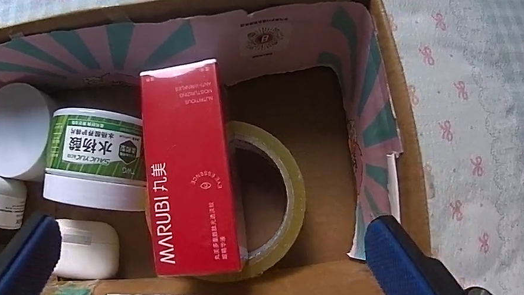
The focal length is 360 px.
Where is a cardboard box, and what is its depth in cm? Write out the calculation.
Location: (191, 193)
Opposite edges: (175, 66), (202, 274)
Size in the image = sqrt((202 - 175)^2 + (274 - 66)^2) = 210 px
Actual size ≈ 10.3 cm
Depth = focal length * actual size / size in the image = 360 * 10.3 / 210 = 17.7 cm
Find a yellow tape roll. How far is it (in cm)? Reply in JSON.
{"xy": [246, 136], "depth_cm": 21.1}
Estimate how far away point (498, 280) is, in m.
0.194
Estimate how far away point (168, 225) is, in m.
0.165
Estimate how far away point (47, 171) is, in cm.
20.3
